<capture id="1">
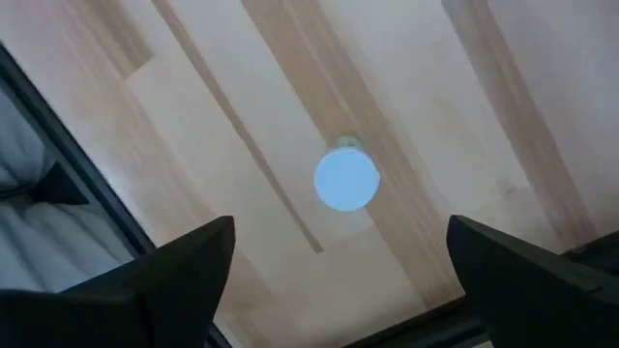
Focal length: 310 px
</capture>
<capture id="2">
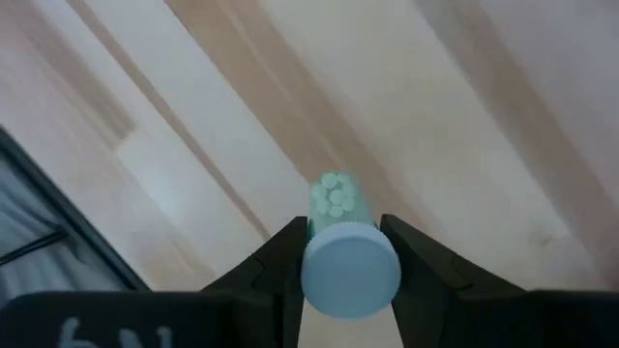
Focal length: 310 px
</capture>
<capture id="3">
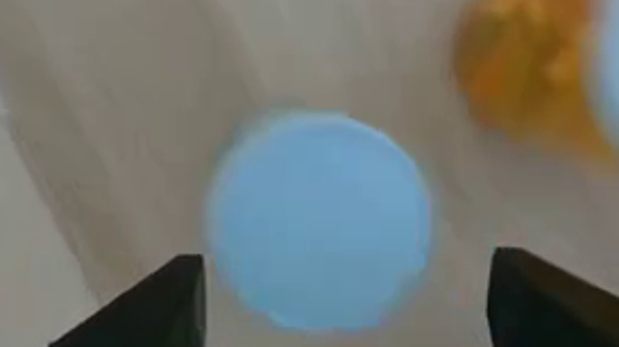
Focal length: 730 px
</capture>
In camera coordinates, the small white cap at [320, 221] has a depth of 9 cm.
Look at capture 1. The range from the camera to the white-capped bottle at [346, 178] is 13 cm.
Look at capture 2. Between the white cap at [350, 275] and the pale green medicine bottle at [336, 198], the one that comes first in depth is the white cap.
